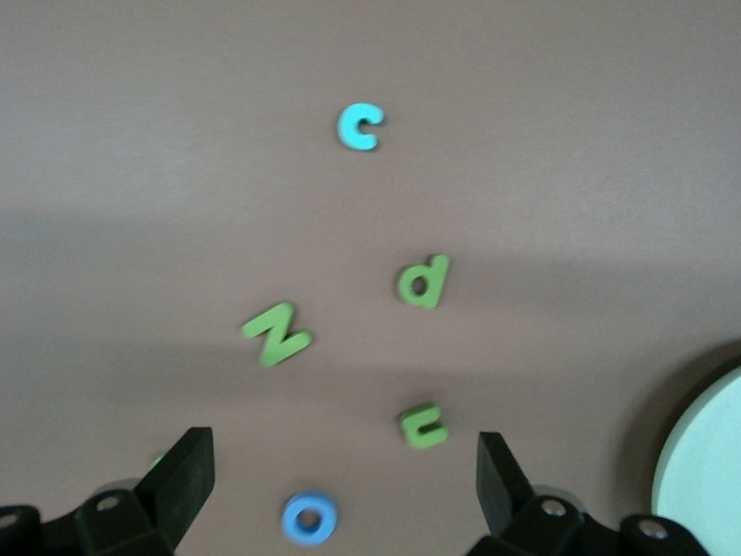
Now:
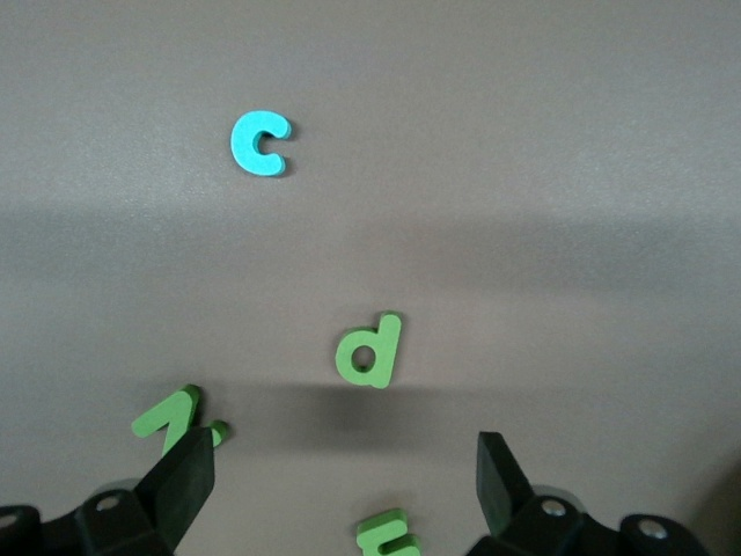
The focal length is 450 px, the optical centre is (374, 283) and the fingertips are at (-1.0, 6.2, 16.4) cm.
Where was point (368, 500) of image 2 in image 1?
[412, 395]
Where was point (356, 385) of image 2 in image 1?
[412, 305]
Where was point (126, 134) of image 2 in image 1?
[260, 112]
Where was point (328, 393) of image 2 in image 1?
[390, 311]
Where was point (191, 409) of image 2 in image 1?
[288, 318]
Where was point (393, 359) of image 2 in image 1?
[441, 287]
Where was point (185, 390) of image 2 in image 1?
[285, 304]
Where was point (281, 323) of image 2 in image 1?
[361, 258]
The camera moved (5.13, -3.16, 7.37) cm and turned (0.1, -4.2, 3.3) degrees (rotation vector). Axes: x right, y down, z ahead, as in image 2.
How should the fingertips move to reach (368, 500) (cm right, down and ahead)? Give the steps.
Same point in image 1: (412, 395)
Lens distortion: small
Corrected for the turn = (412, 395) rotated by (-0.1, 4.2, -3.3) degrees = (452, 394)
Disparity in y = 394 - 500 = -106 px
Pixels from centre = 394 - 283 = 111 px
Depth = (focal length · move down - pixels from centre · move ahead) / disparity = (450 · (-3.16) - 111 · 7.37) / (-106) = (-1422 - 818.07) / (-106) = -2240.07 / (-106) = 21.1 cm
Right of the camera = (x - centre x) · depth / focal length = (368 - 374) · 21.1 / 450 = -0.3 cm
Down from the camera = (y - centre y) · depth / focal length = (500 - 283) · 21.1 / 450 = 10.2 cm
Offset = (right, down, depth) - fingertips = (-0.3, 10.2, 21.1) - (-1.0, 6.2, 16.4) = (0.7, 4.0, 4.7) cm
Between the fingers? no
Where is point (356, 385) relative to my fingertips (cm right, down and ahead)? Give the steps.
Same point in image 1: (412, 305)
Lens distortion: small
Corrected for the turn = (412, 305) rotated by (-0.1, 4.2, -3.3) degrees = (447, 303)
Disparity in x = 447 - 356 = 91 px
Pixels from centre = 447 - 374 = 73 px
Depth = (focal length · move right - pixels from centre · move ahead) / disparity = (450 · 5.13 - 73 · 7.37) / 91 = (2308.5 - 538.01) / 91 = 1770.49 / 91 = 19.5 cm
Right of the camera = (x - centre x) · depth / focal length = (356 - 374) · 19.5 / 450 = -0.8 cm
Down from the camera = (y - centre y) · depth / focal length = (385 - 283) · 19.5 / 450 = 4.4 cm
Offset = (right, down, depth) - fingertips = (-0.8, 4.4, 19.5) - (-1.0, 6.2, 16.4) = (0.2, -1.8, 3.1) cm
Between the fingers? no
